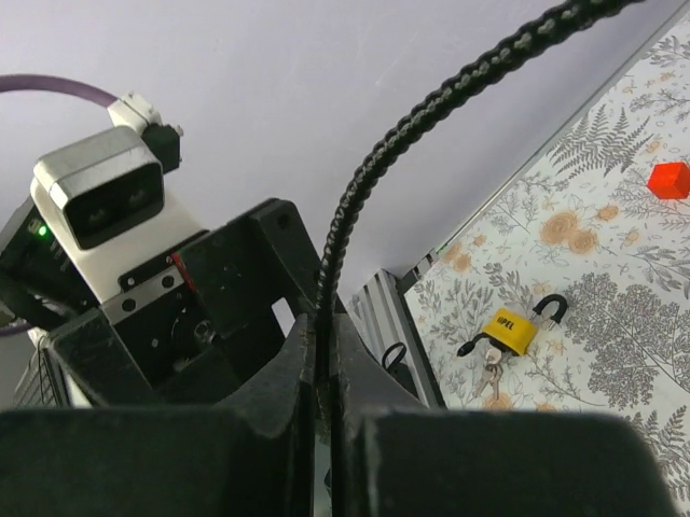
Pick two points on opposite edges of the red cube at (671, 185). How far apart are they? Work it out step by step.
Real size ≈ 3.5 cm
Edges: (671, 162), (671, 199)
Size in the image = 199 − 162 = 37 px
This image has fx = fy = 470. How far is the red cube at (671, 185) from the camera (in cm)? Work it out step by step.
Distance from the camera = focal length × real size / size in the image = 470 × 3.5 / 37 = 44.5 cm
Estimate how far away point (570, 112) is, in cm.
64.2
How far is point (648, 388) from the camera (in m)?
0.381
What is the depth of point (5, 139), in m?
0.613
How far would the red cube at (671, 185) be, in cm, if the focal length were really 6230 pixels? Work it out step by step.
Distance from the camera = focal length × real size / size in the image = 6230 × 3.5 / 37 = 589.3 cm
